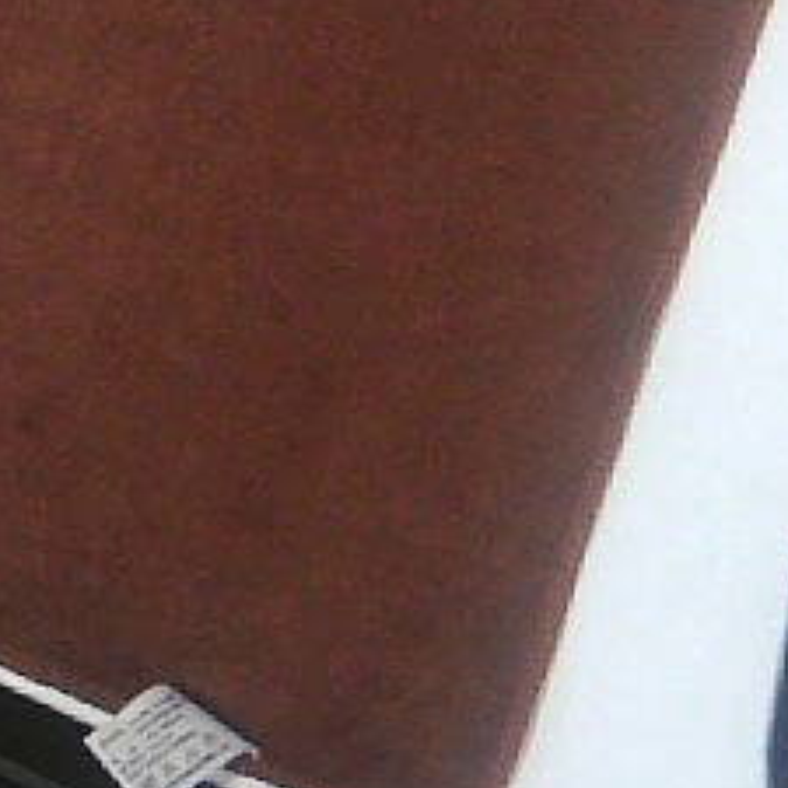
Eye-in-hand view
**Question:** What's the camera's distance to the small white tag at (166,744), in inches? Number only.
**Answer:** 16.6

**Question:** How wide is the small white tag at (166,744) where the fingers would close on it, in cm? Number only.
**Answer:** 2.7

